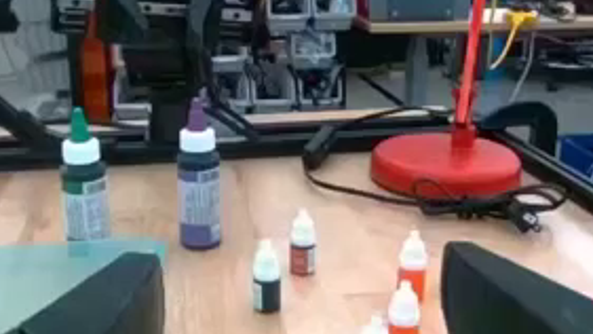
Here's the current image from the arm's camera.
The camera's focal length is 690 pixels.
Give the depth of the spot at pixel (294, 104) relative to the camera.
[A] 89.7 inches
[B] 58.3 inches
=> A
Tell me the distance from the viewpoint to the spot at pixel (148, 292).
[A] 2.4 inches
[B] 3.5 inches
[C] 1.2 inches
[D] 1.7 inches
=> B
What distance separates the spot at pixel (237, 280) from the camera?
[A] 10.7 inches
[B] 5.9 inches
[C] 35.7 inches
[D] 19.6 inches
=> D
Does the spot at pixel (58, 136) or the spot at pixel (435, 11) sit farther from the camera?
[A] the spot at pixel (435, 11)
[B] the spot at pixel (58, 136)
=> A
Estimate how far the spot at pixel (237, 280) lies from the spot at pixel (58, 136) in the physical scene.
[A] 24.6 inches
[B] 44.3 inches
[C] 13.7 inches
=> C
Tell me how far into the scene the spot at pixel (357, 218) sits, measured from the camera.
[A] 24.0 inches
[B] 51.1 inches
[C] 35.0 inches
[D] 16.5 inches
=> A
